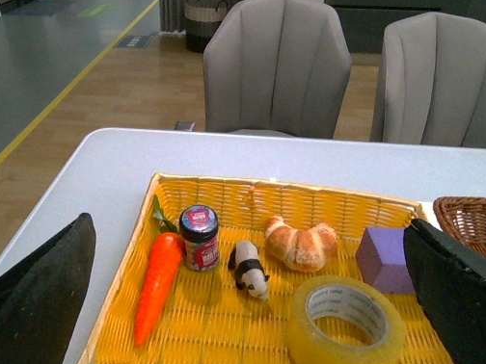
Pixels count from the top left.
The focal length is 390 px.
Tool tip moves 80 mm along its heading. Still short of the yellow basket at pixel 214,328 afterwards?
Yes.
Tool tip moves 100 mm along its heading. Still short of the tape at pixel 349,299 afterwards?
Yes.
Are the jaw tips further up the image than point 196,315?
Yes.
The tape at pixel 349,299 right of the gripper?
Yes.
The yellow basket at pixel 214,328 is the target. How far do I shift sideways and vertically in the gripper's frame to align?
4 mm to the left, 323 mm down.
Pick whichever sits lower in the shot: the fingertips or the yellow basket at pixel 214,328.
The yellow basket at pixel 214,328.
